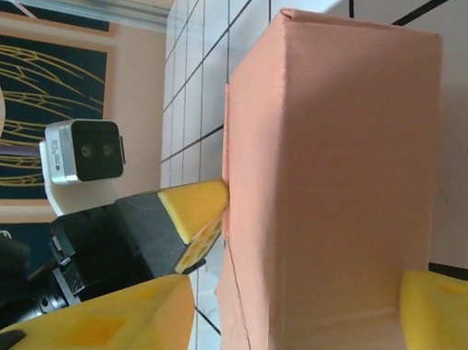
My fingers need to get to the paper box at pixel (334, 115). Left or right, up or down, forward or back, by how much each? Right: 1 centimetre, up: 4 centimetres and forward: 2 centimetres
